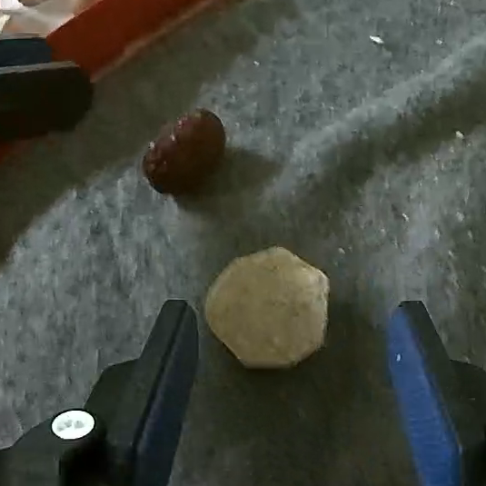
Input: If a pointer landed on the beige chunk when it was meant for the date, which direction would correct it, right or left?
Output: Left.
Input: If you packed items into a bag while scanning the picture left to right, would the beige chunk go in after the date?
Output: Yes.
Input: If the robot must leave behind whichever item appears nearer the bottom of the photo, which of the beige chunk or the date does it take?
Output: The date.
